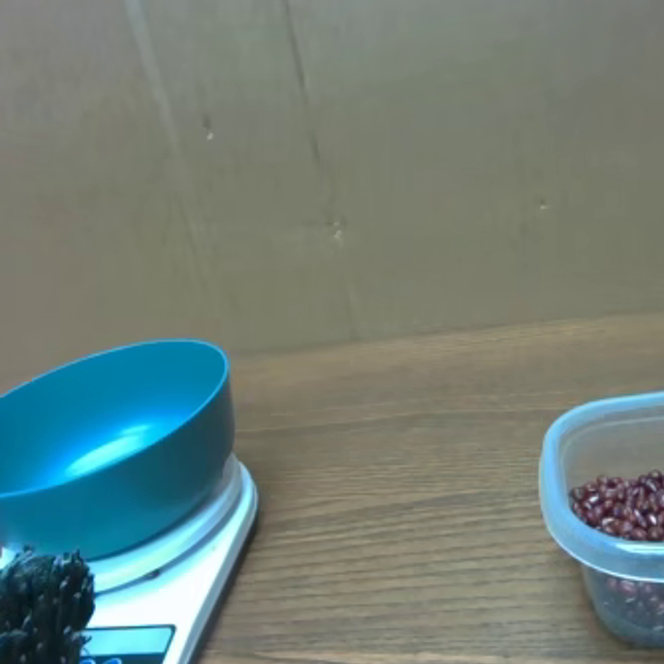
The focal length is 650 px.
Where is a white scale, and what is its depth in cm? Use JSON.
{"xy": [164, 579], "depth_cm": 34.8}
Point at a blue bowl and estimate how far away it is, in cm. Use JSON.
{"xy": [52, 499], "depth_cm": 30.7}
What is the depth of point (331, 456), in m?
0.474
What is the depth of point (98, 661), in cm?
30.9
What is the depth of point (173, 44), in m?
0.559
